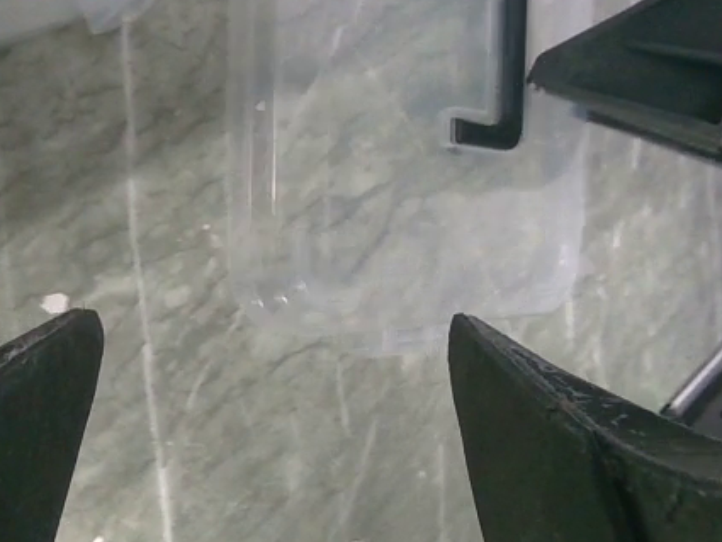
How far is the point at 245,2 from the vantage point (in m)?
0.225

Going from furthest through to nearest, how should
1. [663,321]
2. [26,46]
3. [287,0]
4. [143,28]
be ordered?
[663,321]
[287,0]
[143,28]
[26,46]

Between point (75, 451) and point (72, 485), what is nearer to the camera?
point (75, 451)

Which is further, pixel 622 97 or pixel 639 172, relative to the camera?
pixel 639 172

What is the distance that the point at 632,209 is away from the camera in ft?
1.214

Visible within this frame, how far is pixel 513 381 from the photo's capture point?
0.109m

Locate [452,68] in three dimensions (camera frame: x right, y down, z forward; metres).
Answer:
(0.039, -0.086, 0.285)

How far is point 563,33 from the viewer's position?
326mm

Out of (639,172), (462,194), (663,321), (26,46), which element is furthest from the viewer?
(663,321)

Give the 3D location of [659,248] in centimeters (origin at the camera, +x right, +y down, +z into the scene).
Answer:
(16.7, -1.3, 38.8)

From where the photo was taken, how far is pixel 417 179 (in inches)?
10.93

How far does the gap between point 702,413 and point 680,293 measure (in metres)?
0.074

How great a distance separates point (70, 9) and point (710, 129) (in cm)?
20.3

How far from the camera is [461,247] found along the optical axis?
0.296 meters

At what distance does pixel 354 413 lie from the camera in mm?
268

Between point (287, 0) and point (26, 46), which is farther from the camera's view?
point (287, 0)

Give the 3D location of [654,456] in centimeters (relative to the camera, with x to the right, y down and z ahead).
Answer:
(3.2, 2.0, 7.7)

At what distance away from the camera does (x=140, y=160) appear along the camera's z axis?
0.683 feet

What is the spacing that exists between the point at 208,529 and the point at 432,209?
0.153 m

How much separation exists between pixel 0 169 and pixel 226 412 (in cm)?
11.0

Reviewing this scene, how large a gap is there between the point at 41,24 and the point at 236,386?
13.4cm

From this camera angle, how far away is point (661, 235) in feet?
1.275
